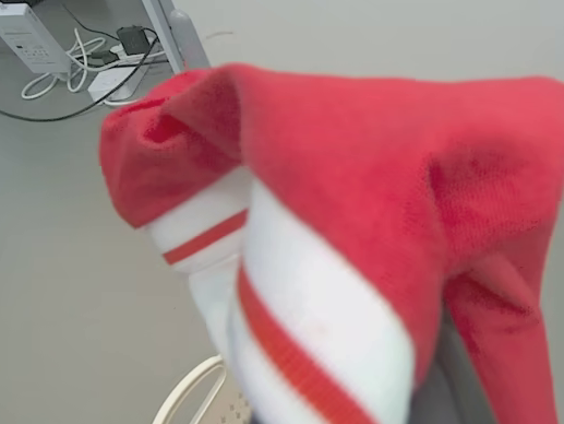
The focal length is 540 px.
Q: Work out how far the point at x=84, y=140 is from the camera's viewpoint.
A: 1.156 m.
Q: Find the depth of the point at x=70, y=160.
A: 1.124 m.
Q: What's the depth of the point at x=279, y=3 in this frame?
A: 0.776 m.
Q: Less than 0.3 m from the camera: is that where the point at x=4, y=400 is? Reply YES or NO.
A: NO.
